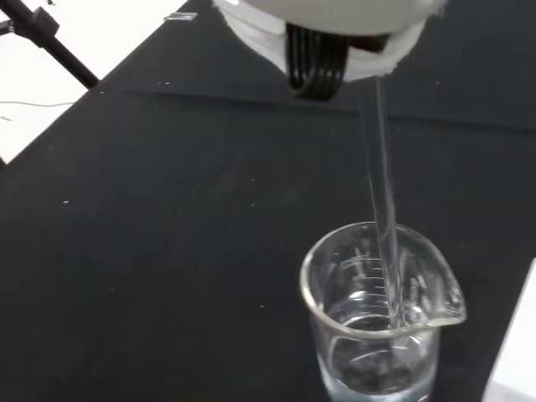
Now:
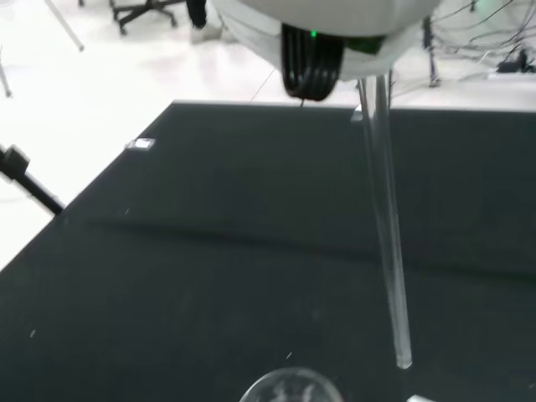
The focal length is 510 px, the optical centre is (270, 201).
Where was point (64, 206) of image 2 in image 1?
[100, 77]
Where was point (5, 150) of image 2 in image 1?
[34, 9]
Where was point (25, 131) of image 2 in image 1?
[68, 37]
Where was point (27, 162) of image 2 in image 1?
[56, 25]
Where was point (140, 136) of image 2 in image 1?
[182, 7]
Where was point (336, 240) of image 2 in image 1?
[411, 111]
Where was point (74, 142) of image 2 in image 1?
[117, 49]
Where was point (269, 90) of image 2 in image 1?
out of view
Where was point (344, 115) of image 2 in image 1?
out of view
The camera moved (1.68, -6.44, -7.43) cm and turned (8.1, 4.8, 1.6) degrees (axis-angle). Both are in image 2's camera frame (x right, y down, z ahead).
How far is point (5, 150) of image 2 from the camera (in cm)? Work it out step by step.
Match in image 1: (34, 9)
Lens distortion: small
With the camera's turn undone = (34, 9) rotated by (-8.1, -4.8, -1.6) degrees = (-13, 88)
Disparity in y = 88 - 150 = -62 px
Pixels from centre = 88 - 201 = -113 px
Depth = (focal length · move down - pixels from centre · move ahead) / disparity = (510 · (-6.44) - (-113) · (-7.43)) / (-62) = (-3284.4 - 839.59) / (-62) = -4123.99 / (-62) = 66.5 cm
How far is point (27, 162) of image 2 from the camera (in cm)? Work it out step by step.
Match in image 1: (56, 25)
Lens distortion: small
With the camera's turn undone = (56, 25) rotated by (-8.1, -4.8, -1.6) degrees = (9, 104)
Disparity in y = 104 - 162 = -58 px
Pixels from centre = 104 - 201 = -97 px
Depth = (focal length · move down - pixels from centre · move ahead) / disparity = (510 · (-6.44) - (-97) · (-7.43)) / (-58) = (-3284.4 - 720.71) / (-58) = -4005.11 / (-58) = 69.1 cm
